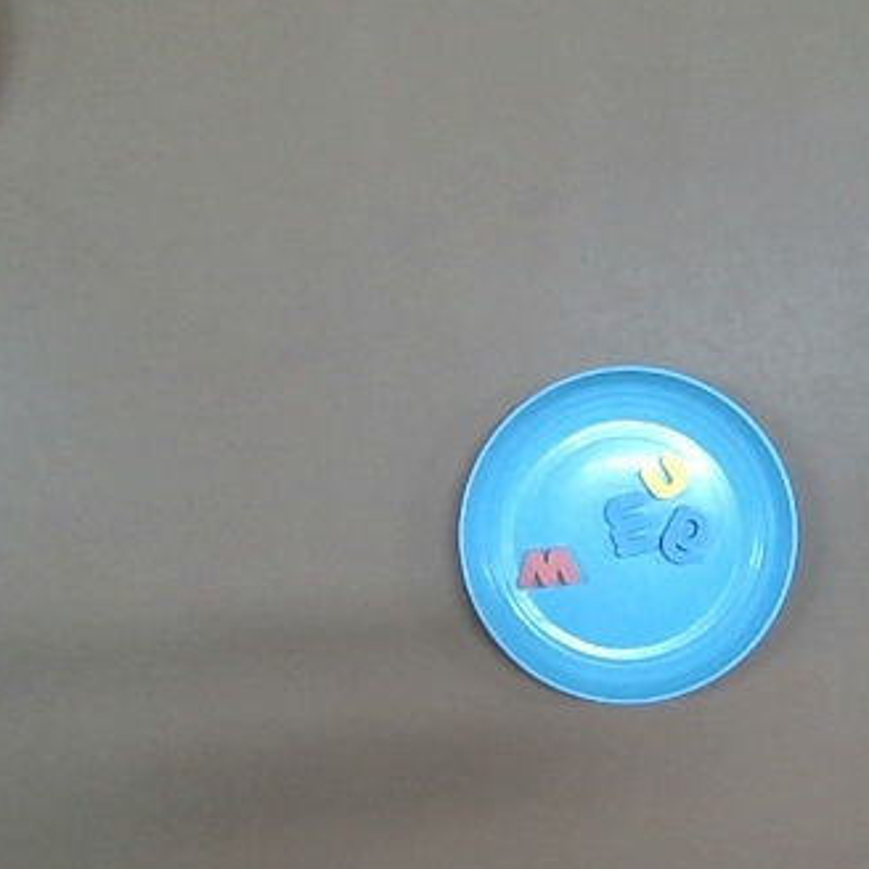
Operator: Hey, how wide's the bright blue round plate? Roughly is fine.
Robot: 20 centimeters
